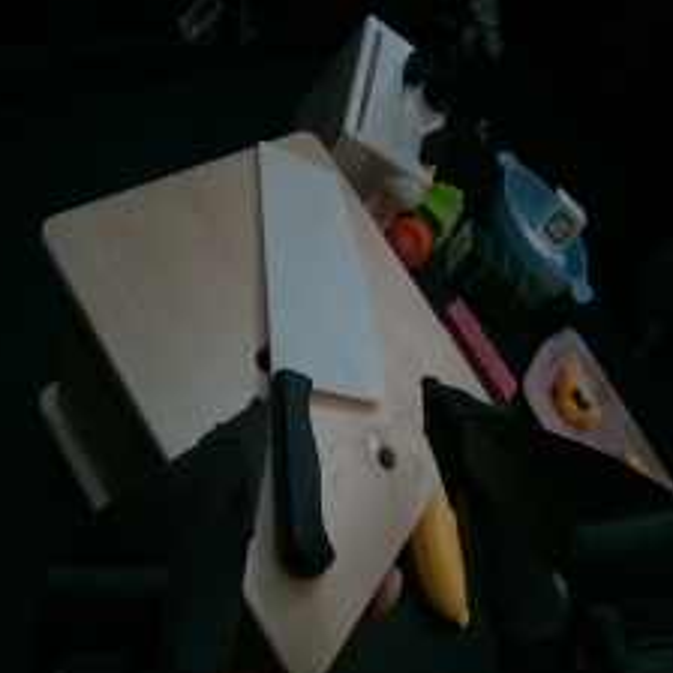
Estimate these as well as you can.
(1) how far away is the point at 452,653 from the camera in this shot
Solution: About 12.2 inches from the camera.
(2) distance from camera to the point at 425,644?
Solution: 12.0 inches or so.
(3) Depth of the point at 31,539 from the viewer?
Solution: Close to 9.3 inches.
